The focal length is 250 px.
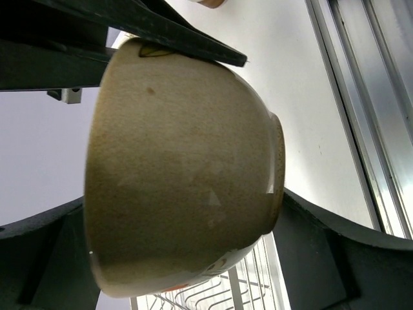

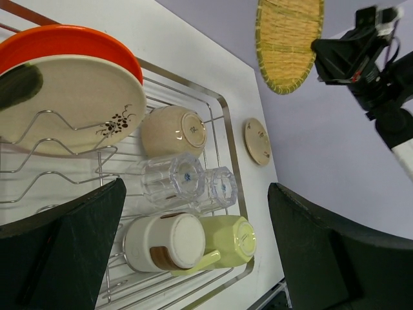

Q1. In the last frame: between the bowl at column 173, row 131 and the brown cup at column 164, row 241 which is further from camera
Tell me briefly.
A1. It would be the bowl.

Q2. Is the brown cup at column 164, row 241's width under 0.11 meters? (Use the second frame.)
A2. yes

